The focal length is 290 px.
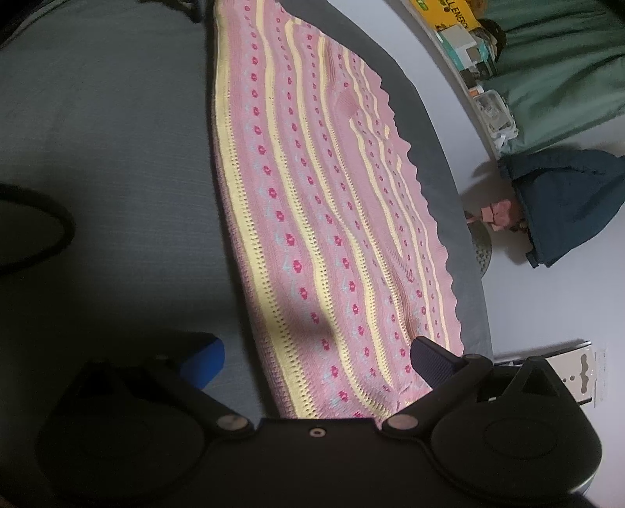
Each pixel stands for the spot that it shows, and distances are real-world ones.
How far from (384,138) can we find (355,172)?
0.137 meters

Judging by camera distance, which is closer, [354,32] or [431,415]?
[431,415]

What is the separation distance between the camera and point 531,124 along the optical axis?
95.4 centimetres

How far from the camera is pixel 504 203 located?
1.181 metres

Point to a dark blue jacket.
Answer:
(570, 203)

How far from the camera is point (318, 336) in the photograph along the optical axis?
0.605 ft

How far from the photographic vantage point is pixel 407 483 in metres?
0.041

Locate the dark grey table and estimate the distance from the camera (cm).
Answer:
(117, 156), 11.9 cm

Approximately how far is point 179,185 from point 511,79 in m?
1.599

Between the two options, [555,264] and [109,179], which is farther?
[555,264]

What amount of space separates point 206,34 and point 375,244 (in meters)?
0.254

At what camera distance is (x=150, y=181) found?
0.436ft

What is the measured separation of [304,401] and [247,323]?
0.058m

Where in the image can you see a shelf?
(484, 135)

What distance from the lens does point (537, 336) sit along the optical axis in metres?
1.318

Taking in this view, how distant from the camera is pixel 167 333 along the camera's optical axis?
12.6 centimetres

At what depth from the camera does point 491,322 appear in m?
1.529

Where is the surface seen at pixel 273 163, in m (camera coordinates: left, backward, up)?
(0.032, -0.197, 0.077)

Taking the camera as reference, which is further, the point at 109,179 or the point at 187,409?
the point at 109,179

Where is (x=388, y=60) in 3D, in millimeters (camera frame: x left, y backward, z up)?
(-179, -586, 534)
